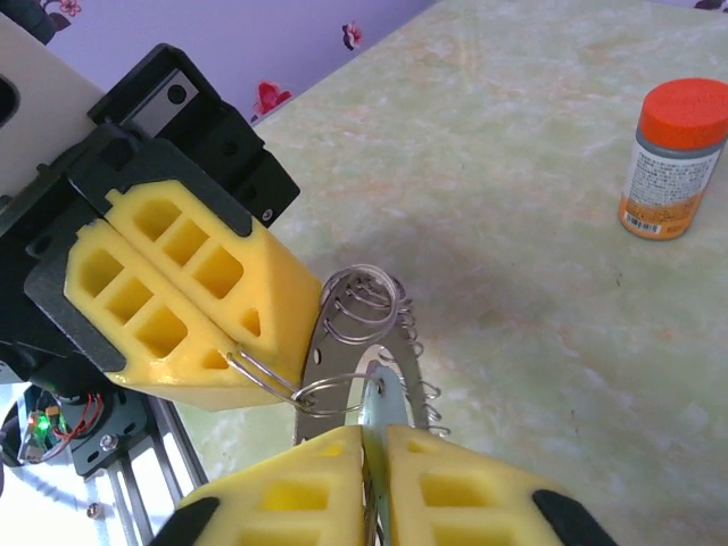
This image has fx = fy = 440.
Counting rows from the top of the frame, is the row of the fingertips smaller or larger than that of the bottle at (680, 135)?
Larger.
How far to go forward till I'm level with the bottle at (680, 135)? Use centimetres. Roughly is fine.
21 cm.
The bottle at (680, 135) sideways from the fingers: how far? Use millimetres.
193 mm right.
